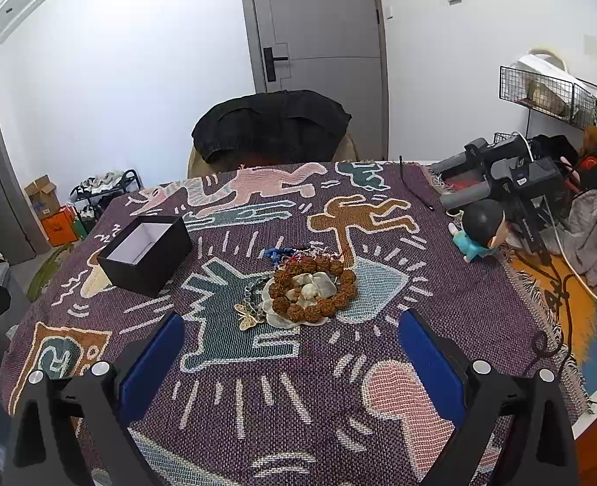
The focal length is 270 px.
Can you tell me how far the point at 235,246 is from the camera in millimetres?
405

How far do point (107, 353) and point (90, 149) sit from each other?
2.138m

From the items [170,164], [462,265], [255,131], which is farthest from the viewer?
[170,164]

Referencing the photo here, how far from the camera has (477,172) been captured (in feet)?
1.469

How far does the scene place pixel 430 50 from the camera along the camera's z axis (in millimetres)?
906

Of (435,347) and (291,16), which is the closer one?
(435,347)

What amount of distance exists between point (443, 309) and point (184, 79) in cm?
186.2

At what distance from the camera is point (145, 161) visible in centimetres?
172.5

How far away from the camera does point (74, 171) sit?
165.4 centimetres

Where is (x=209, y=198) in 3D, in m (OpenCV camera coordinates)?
(-0.192, -0.097, 0.553)

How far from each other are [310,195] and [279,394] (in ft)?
1.232

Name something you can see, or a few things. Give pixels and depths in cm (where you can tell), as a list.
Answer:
- black jacket (273,130): 74.8 cm
- blue figurine (479,232): 28.1 cm
- brown bead bracelet (312,285)

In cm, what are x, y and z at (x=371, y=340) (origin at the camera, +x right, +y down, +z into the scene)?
(7.5, 9.9, 25.3)

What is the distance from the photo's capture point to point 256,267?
36.2 cm

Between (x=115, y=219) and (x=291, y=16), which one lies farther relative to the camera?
(x=291, y=16)

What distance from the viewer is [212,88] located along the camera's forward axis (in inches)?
58.34

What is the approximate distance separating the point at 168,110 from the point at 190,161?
114.9cm

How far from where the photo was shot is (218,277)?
353 millimetres
